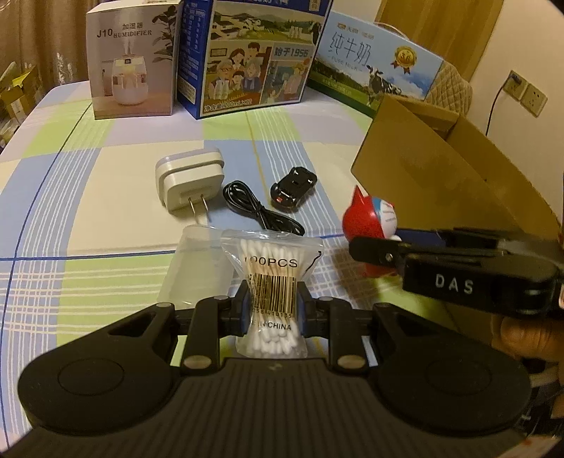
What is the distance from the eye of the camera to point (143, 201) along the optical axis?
0.250 meters

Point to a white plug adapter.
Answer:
(190, 180)

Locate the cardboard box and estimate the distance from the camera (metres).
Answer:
[441,176], 0.225 metres

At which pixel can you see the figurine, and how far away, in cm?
[370, 222], 18.3 cm

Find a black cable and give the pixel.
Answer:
[261, 211]

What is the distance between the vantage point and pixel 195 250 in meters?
0.224

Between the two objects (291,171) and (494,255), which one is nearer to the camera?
(494,255)

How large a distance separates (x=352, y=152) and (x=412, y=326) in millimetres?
361

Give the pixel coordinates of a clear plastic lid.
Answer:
(197, 264)

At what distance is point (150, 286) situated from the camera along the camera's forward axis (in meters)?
0.197

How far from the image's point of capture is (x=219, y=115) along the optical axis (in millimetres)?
385

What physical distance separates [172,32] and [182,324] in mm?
347

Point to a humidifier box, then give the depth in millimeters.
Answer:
(134, 60), 272 millimeters

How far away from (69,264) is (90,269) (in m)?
0.024

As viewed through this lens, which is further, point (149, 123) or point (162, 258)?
point (149, 123)

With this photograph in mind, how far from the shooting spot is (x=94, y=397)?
3.9cm

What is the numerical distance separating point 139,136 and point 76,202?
0.133 m

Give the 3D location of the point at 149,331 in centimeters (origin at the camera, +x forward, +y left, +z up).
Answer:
(7.2, 4.0, -3.5)

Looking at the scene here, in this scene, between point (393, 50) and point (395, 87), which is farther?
point (395, 87)

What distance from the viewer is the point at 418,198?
26.0 cm

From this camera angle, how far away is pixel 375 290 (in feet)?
0.794

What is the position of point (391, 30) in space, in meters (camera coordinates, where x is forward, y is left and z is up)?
(0.415, -0.250, 0.416)

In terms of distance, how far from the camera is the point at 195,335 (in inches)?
2.91
